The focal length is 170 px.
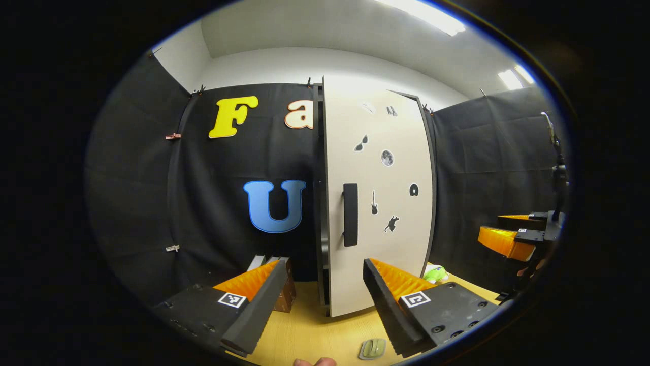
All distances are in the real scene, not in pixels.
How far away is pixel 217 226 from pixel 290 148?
0.65 meters

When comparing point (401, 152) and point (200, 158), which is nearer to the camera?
point (401, 152)

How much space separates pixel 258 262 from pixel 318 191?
0.43 m

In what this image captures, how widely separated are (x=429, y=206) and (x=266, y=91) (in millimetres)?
1112

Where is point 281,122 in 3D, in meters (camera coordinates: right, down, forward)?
(-0.242, -0.412, 0.853)

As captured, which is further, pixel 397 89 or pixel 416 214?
pixel 397 89

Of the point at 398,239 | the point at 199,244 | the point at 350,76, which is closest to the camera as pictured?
the point at 398,239

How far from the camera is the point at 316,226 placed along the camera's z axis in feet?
1.42

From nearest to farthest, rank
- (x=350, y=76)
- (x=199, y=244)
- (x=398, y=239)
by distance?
(x=398, y=239) < (x=199, y=244) < (x=350, y=76)

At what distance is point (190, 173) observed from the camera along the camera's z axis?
700 millimetres

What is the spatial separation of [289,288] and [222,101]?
4.033ft

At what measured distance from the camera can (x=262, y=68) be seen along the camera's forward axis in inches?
32.79

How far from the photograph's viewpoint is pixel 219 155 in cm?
75.8

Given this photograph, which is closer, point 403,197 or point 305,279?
point 403,197

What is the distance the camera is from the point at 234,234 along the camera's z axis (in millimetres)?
762

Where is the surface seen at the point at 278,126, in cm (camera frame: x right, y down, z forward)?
(-26.0, -38.1, 84.8)

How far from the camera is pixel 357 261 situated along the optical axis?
366mm

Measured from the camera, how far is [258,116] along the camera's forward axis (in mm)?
819

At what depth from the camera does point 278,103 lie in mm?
846

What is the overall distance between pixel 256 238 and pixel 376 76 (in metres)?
1.56

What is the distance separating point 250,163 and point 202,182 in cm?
31.6

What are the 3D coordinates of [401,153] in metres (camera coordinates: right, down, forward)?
(0.222, -0.101, 0.416)

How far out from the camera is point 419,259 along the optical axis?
0.44 metres
